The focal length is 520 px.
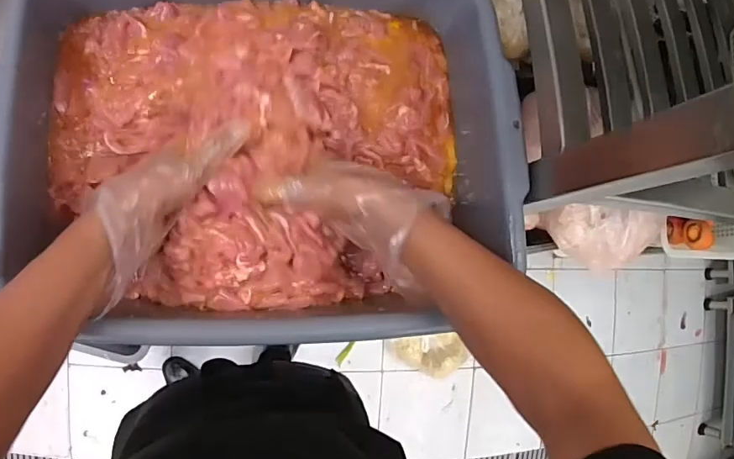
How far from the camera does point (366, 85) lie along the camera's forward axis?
0.55m

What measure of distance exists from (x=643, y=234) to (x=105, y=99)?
775 millimetres

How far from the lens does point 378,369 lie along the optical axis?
1481mm

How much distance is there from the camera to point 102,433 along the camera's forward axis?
1220 mm

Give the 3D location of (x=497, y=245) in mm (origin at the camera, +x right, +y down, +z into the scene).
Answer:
(133, 15, 513)

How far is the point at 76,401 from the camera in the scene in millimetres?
1226

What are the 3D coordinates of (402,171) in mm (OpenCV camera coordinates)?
(40, -62, 567)

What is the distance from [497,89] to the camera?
0.50 metres

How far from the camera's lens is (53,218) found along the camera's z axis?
458 mm

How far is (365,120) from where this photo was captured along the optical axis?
558 mm

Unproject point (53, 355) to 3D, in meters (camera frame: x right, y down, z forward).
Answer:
(-0.218, 0.090, 0.309)

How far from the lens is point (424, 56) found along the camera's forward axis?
0.58m

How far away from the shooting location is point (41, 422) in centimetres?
120.0
